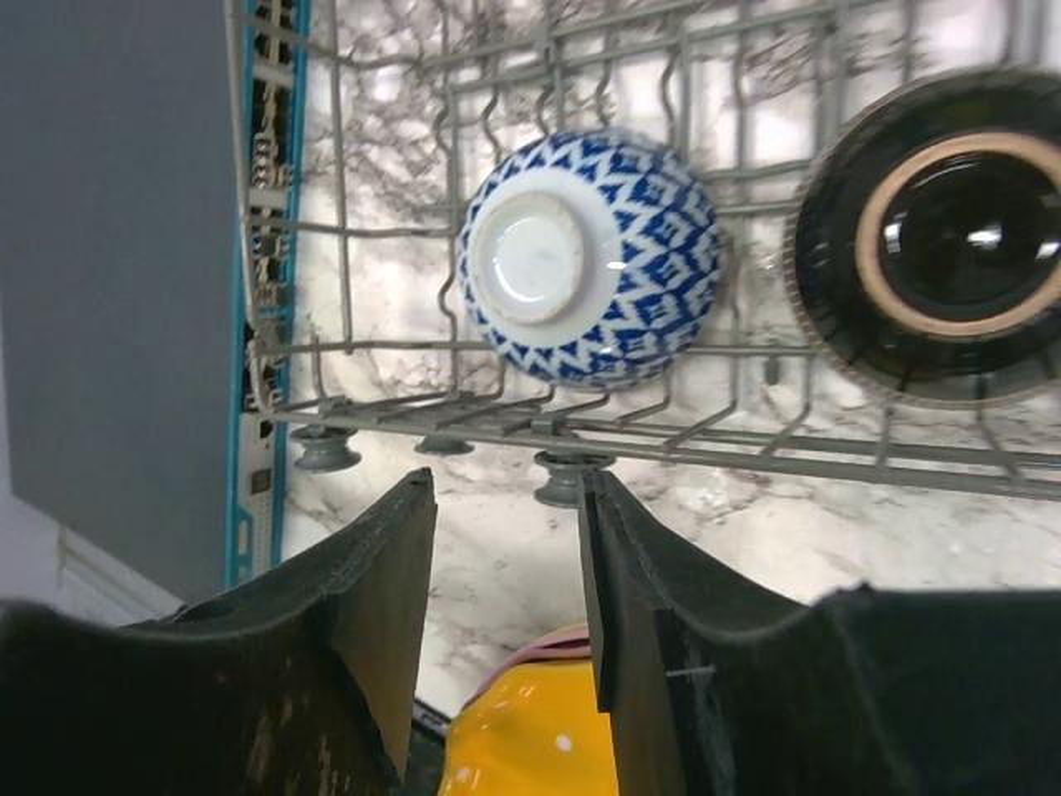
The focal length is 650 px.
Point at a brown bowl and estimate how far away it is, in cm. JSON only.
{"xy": [937, 232], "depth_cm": 17.7}
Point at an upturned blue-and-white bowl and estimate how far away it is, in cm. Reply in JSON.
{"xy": [589, 257], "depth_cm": 23.9}
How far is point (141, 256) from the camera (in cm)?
41.0
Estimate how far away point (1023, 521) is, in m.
0.238
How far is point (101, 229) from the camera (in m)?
0.427
